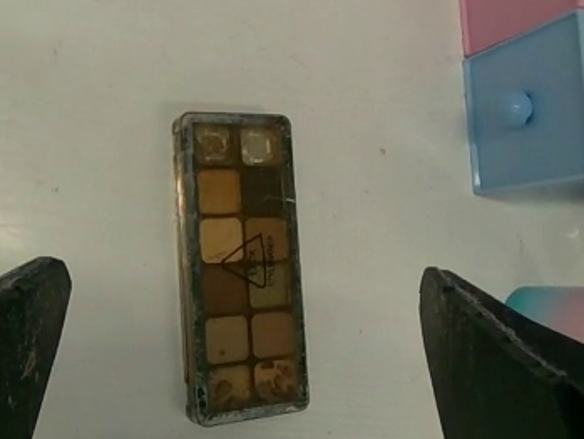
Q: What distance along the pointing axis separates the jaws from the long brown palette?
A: 2.7 in
